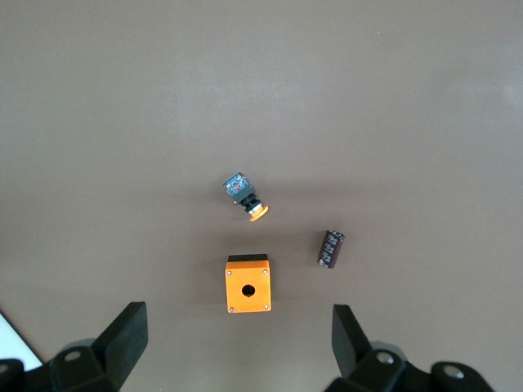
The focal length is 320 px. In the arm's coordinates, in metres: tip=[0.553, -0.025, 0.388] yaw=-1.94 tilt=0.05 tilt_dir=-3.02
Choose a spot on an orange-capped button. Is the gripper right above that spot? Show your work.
Orange-capped button: pixel (246, 198)
Spot straight below the gripper: (249, 198)
Error right in the picture ≈ -0.005 m
Error up in the picture ≈ -0.001 m
Picture right, in the arm's axes = (cos(yaw), sin(yaw)) = (cos(-1.94), sin(-1.94)) = (-0.361, -0.933)
Picture up, in the arm's axes = (-sin(yaw), cos(yaw)) = (0.933, -0.361)
Move = error right × picture right + error up × picture up = -0.005 × (-0.361, -0.933) + (-0.001) × (0.933, -0.361) = (0.001, 0.005) m
Target = tip + move = (0.553, -0.025) + (0.001, 0.005) = (0.554, -0.020) m
Length of the move = √(0.001² + 0.005²) = 0.005 m
Lined up (within 0.02 m)? 0.005 < 0.02, so yes
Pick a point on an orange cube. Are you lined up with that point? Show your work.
Orange cube: pixel (247, 286)
Spot straight below the gripper: (249, 198)
Error right in the picture ≈ -0.007 m
Error up in the picture ≈ -0.148 m
Picture right, in the arm's axes = (cos(yaw), sin(yaw)) = (cos(-1.94), sin(-1.94)) = (-0.361, -0.933)
Picture up, in the arm's axes = (-sin(yaw), cos(yaw)) = (0.933, -0.361)
Move = error right × picture right + error up × picture up = -0.007 × (-0.361, -0.933) + (-0.148) × (0.933, -0.361) = (-0.136, 0.060) m
Target = tip + move = (0.553, -0.025) + (-0.136, 0.060) = (0.417, 0.035) m
Length of the move = √((-0.136)² + 0.060²) = 0.149 m
Lined up (within 0.02 m)? 0.149 ≥ 0.02, so no
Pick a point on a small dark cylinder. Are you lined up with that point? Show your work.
Small dark cylinder: pixel (331, 249)
Spot straight below the gripper: (249, 198)
Error right in the picture ≈ 0.138 m
Error up in the picture ≈ -0.091 m
Picture right, in the arm's axes = (cos(yaw), sin(yaw)) = (cos(-1.94), sin(-1.94)) = (-0.361, -0.933)
Picture up, in the arm's axes = (-sin(yaw), cos(yaw)) = (0.933, -0.361)
Move = error right × picture right + error up × picture up = 0.138 × (-0.361, -0.933) + (-0.091) × (0.933, -0.361) = (-0.135, -0.096) m
Target = tip + move = (0.553, -0.025) + (-0.135, -0.096) = (0.418, -0.121) m
Length of the move = √((-0.135)² + (-0.096)²) = 0.166 m
Lined up (within 0.02 m)? 0.166 ≥ 0.02, so no
